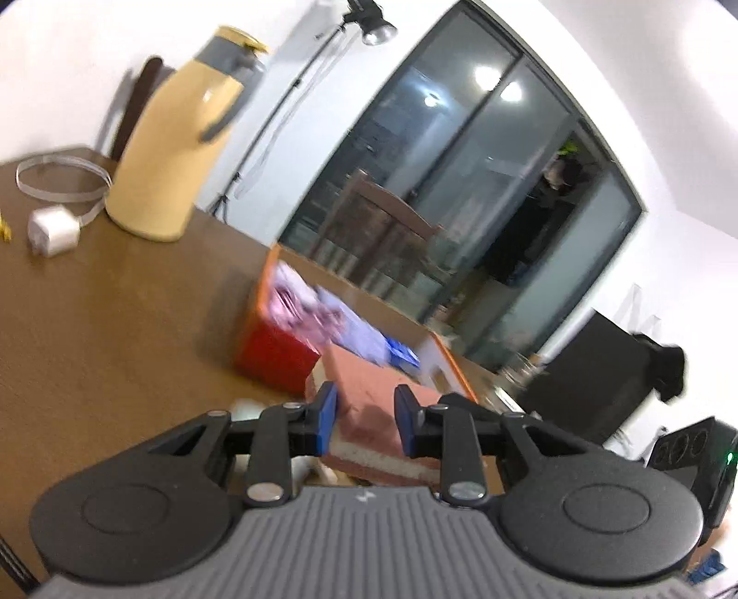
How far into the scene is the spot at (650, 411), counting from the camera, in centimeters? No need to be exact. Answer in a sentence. It's roughly 184 cm from the lens.
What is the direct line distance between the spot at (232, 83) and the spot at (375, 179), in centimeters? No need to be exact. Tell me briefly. Looks like 176 cm.
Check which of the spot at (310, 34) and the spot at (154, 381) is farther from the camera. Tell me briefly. Looks like the spot at (310, 34).
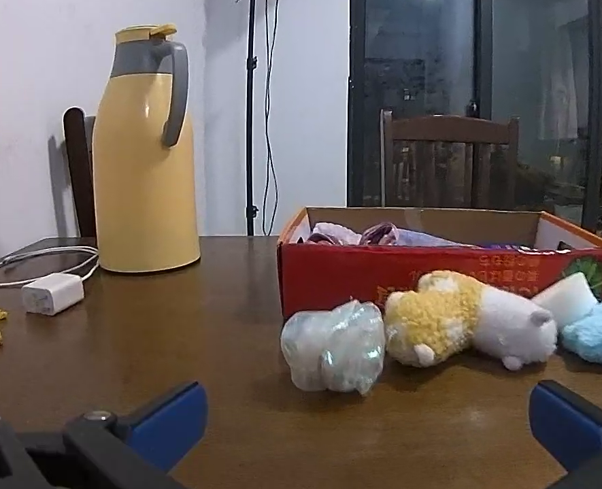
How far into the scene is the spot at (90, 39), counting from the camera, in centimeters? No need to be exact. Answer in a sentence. It's roughly 100 cm from the lens.
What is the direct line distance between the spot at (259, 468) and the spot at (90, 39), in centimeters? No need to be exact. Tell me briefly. Looks like 105 cm.
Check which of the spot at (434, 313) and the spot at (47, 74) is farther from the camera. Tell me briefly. Looks like the spot at (47, 74).
